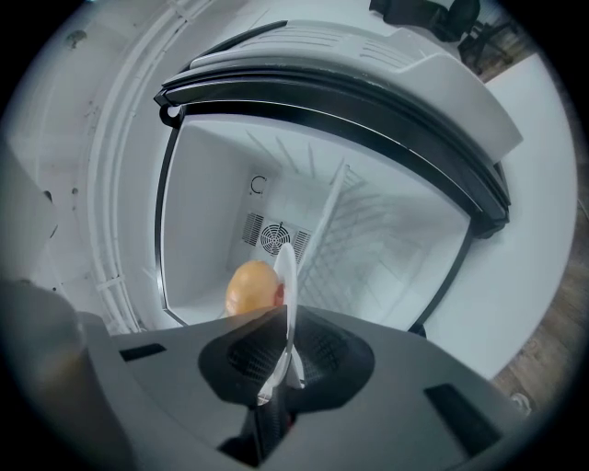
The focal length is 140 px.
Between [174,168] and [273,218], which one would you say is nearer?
[174,168]

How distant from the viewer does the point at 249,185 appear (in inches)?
12.36

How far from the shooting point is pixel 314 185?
0.291 m

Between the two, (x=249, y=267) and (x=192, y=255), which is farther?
(x=192, y=255)

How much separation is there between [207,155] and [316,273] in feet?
1.096

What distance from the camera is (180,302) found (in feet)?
0.783

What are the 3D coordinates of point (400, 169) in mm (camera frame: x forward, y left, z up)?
(118, -111, 67)

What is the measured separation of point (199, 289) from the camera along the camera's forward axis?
0.971ft

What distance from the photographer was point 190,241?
0.239 metres

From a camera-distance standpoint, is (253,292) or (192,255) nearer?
(253,292)

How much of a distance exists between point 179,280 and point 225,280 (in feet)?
0.465

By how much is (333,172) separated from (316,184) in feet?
0.261

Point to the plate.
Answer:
[288, 272]

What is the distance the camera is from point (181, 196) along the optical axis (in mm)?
187

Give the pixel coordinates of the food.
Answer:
[250,287]

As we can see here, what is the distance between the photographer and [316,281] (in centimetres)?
33.2

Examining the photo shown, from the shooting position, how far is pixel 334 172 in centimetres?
21.1

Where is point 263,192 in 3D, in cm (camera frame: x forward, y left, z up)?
(31.2, 7.3, 9.4)

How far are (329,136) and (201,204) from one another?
9.74 inches
